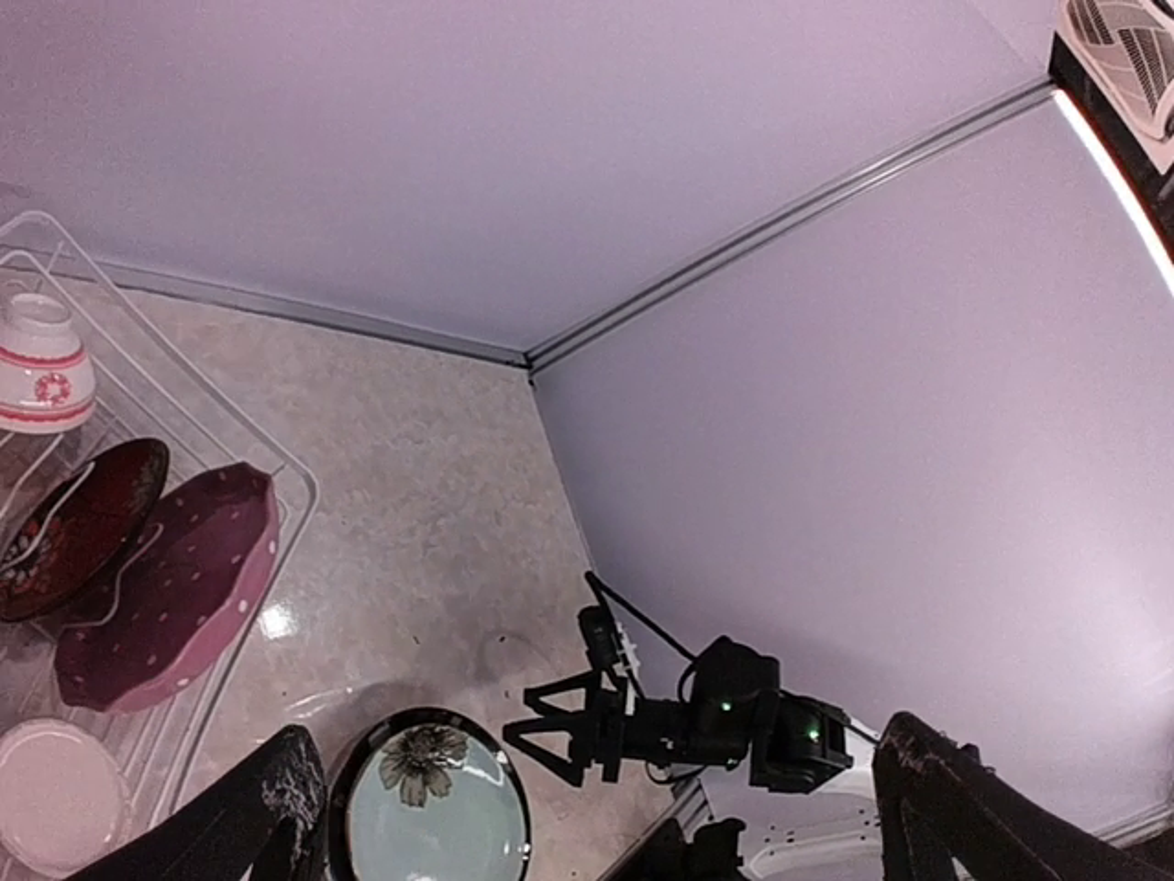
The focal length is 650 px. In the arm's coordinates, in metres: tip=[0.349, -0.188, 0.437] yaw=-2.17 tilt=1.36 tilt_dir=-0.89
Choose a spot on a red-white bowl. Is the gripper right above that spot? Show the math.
Red-white bowl: at (41, 349)
Spot straight below the gripper: (131, 805)
Offset right in the picture ≈ -0.149 m
Offset up in the picture ≈ 0.222 m
Picture right, in the arm's axes = (cos(yaw), sin(yaw)) = (cos(-2.17), sin(-2.17)) = (-0.564, -0.826)
Picture up, in the arm's axes = (-sin(yaw), cos(yaw)) = (0.826, -0.564)
Move = offset right × picture right + offset up × picture up = -0.149 × (-0.564, -0.826) + 0.222 × (0.826, -0.564) = (0.267, -0.002) m
Goal = tip + move = (0.349, -0.188) + (0.267, -0.002) = (0.616, -0.190) m
Distance to move = √(0.267² + (-0.002)²) = 0.267 m
Lined up (within 0.02 m)? 0.267 ≥ 0.02, so no
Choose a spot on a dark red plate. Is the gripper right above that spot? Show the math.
Dark red plate: at (74, 533)
Spot straight below the gripper: (131, 805)
Offset right in the picture ≈ -0.069 m
Offset up in the picture ≈ 0.159 m
Picture right, in the arm's axes = (cos(yaw), sin(yaw)) = (cos(-2.17), sin(-2.17)) = (-0.564, -0.826)
Picture up, in the arm's axes = (-sin(yaw), cos(yaw)) = (0.826, -0.564)
Move = offset right × picture right + offset up × picture up = -0.069 × (-0.564, -0.826) + 0.159 × (0.826, -0.564) = (0.170, -0.033) m
Goal = tip + move = (0.349, -0.188) + (0.170, -0.033) = (0.519, -0.221) m
Distance to move = √(0.170² + (-0.033)²) = 0.173 m
Lined up (within 0.02 m)? 0.173 ≥ 0.02, so no
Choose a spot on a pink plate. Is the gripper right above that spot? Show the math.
Pink plate: at (175, 588)
Spot straight below the gripper: (131, 805)
Offset right in the picture ≈ 0.003 m
Offset up in the picture ≈ 0.141 m
Picture right, in the arm's axes = (cos(yaw), sin(yaw)) = (cos(-2.17), sin(-2.17)) = (-0.564, -0.826)
Picture up, in the arm's axes = (-sin(yaw), cos(yaw)) = (0.826, -0.564)
Move = offset right × picture right + offset up × picture up = 0.003 × (-0.564, -0.826) + 0.141 × (0.826, -0.564) = (0.115, -0.082) m
Goal = tip + move = (0.349, -0.188) + (0.115, -0.082) = (0.464, -0.270) m
Distance to move = √(0.115² + (-0.082)²) = 0.141 m
Lined up (within 0.02 m)? 0.141 ≥ 0.02, so no
